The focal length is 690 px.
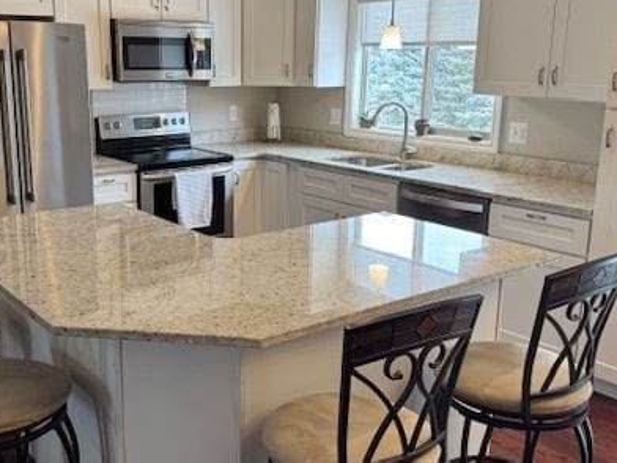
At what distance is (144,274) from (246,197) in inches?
114

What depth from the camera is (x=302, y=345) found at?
2049 millimetres

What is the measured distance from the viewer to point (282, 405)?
2004 mm

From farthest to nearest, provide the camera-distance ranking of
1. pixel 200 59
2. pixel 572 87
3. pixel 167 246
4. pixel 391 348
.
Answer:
pixel 200 59 > pixel 572 87 > pixel 167 246 > pixel 391 348

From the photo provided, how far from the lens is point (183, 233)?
101 inches

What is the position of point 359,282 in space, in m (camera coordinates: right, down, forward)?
(0.15, 0.15, 2.08)

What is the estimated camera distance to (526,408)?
2.04m

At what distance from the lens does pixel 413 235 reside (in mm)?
2640

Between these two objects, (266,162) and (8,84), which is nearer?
(8,84)

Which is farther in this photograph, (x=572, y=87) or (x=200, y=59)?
(x=200, y=59)

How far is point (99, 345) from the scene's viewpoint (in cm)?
203

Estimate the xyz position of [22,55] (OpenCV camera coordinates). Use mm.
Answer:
(-1591, -979, 3699)

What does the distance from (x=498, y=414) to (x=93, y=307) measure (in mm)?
1204

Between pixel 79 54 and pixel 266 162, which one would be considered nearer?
pixel 79 54

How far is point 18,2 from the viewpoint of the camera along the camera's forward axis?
390 cm

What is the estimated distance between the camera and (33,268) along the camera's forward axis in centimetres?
210

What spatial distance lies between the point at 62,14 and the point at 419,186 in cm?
239

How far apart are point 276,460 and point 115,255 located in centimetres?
90

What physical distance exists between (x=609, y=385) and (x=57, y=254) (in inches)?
105

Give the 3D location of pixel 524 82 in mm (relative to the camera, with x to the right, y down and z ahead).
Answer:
(1121, -778, 3716)

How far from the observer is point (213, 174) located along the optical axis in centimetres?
461

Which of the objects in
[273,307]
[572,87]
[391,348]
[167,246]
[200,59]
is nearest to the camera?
[391,348]

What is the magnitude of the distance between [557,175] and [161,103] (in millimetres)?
2751
